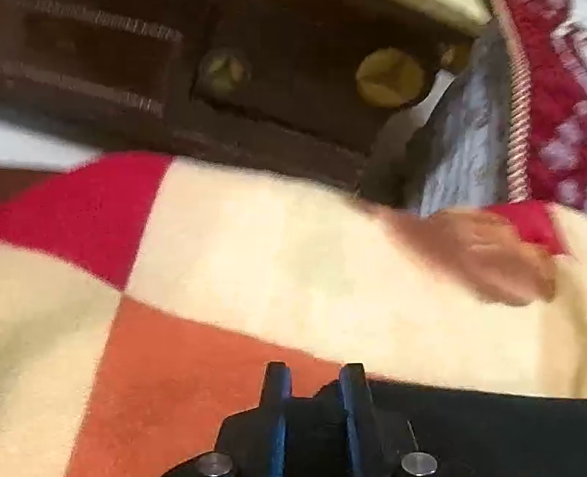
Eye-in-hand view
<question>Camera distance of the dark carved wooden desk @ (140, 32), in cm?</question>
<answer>50.4</answer>
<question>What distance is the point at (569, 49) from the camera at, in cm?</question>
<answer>34.2</answer>
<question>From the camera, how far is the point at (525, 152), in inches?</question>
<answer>12.2</answer>
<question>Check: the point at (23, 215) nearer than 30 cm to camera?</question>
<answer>yes</answer>
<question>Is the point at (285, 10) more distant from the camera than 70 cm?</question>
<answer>no</answer>
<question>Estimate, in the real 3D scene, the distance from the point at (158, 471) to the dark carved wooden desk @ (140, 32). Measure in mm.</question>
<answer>529</answer>
